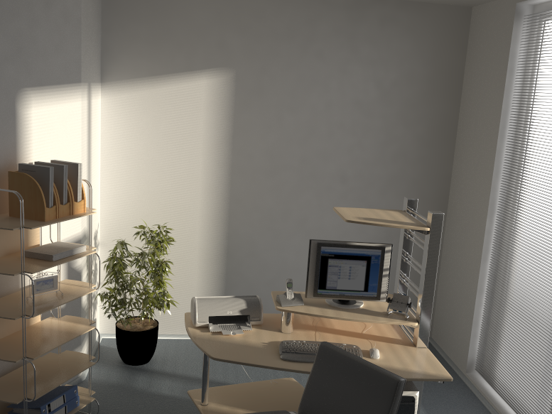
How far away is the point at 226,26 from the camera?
510cm

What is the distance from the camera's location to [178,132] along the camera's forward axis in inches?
205

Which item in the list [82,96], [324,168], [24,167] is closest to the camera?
[24,167]

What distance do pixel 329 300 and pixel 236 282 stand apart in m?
1.65

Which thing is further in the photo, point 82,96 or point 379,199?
point 379,199

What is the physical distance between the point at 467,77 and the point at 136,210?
9.84ft

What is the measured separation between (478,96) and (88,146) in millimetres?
3059

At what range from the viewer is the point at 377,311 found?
3.89 metres

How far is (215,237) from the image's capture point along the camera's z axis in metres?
5.41

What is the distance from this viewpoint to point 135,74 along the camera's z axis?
16.7 ft

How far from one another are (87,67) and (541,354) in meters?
3.65

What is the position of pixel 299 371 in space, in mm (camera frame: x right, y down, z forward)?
(126, 881, 3357)

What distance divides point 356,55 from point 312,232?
5.06 ft

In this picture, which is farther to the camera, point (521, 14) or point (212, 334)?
point (521, 14)

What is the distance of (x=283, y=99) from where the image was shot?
5.25 m

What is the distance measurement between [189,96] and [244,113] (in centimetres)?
47

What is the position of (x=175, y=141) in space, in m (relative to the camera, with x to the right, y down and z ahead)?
(-0.82, -0.53, 5.23)

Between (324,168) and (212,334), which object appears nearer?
(212,334)

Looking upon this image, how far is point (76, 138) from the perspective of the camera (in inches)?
170

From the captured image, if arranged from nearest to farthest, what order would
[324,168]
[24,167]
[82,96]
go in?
[24,167], [82,96], [324,168]

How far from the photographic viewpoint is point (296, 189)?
17.7 feet

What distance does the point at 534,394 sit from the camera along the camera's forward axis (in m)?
4.08

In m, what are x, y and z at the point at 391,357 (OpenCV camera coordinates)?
(0.67, 0.87, 3.59)
